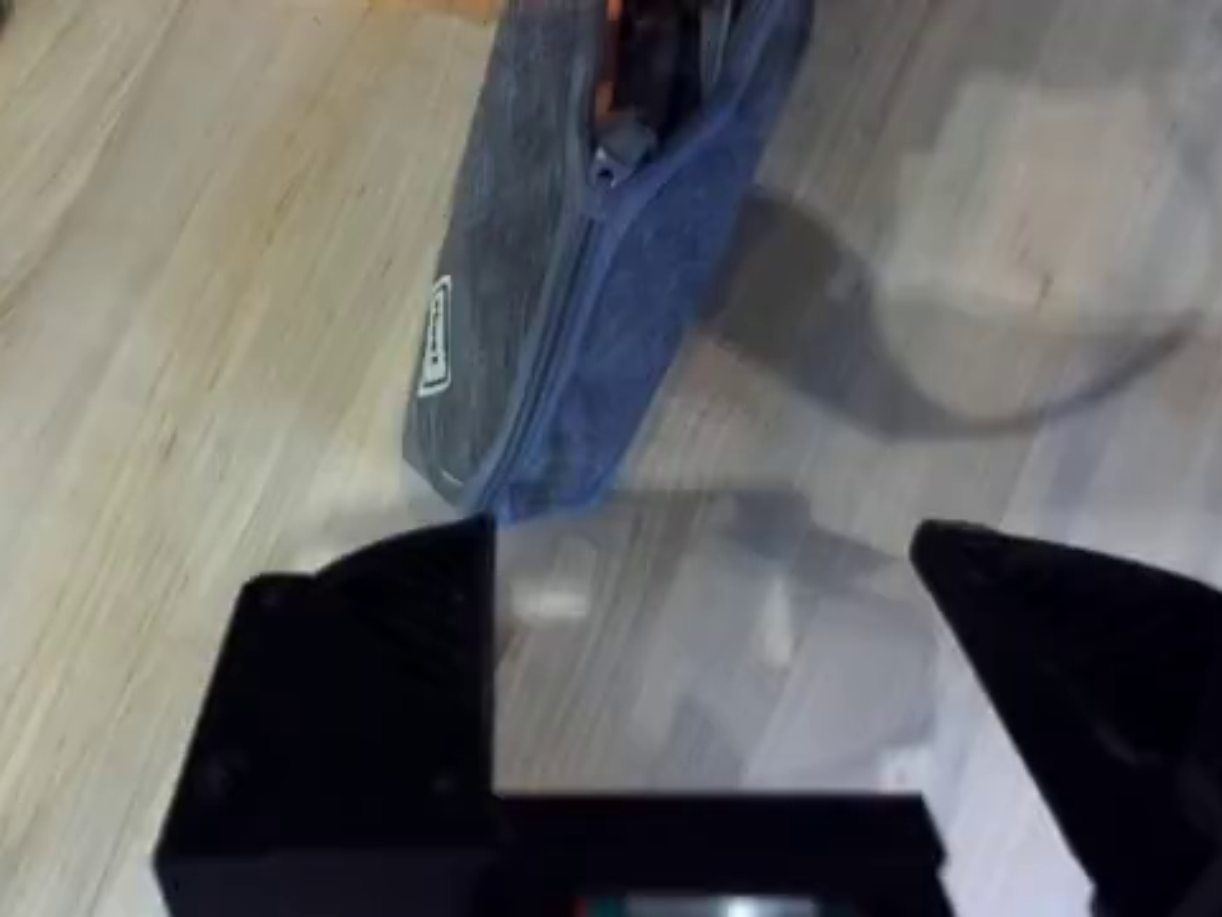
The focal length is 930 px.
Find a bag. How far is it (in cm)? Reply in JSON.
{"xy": [632, 100], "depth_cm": 25.5}
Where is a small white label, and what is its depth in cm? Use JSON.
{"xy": [434, 360], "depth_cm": 31.6}
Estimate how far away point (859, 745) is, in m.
0.318
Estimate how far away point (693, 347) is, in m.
0.341
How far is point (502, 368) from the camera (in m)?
0.275
